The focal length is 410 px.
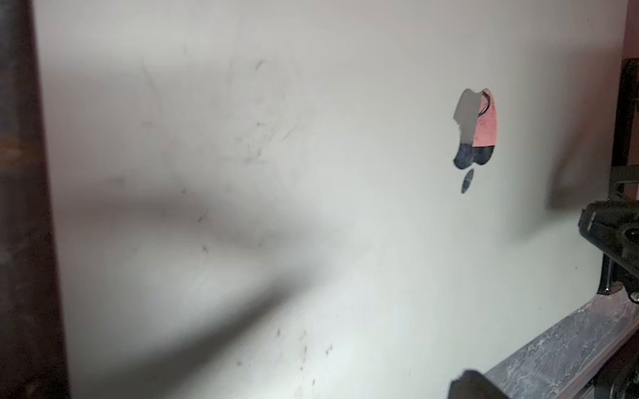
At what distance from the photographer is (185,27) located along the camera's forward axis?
0.09 meters

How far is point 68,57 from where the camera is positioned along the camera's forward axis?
0.07 metres

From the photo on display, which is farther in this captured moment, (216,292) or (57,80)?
(216,292)

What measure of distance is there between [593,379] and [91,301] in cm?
38.7

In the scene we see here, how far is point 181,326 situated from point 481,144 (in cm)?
13.2

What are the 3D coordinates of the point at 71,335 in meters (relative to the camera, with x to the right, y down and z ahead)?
(-0.056, 0.029, 0.087)

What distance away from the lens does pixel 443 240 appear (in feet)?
0.55

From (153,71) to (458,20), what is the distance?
0.11 meters

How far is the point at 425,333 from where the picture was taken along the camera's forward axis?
17.4cm

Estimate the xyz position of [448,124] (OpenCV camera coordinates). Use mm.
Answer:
(45, -26, 156)

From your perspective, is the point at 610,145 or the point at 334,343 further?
the point at 610,145

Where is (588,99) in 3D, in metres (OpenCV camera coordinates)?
(0.140, -0.051, 0.240)

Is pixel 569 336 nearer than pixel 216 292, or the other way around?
pixel 216 292

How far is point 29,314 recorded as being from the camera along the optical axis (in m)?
0.09

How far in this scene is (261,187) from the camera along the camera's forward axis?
107 mm

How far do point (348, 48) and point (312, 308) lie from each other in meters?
0.07

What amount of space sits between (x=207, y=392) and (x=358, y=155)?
0.08 m

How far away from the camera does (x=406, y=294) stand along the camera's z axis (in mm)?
159

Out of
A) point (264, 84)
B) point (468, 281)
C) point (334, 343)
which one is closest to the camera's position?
point (264, 84)

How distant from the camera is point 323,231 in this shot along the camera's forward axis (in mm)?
124

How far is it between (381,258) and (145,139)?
0.287 ft

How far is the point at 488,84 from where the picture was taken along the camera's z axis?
16.8 cm

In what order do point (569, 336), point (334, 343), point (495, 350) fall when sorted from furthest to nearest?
1. point (569, 336)
2. point (495, 350)
3. point (334, 343)
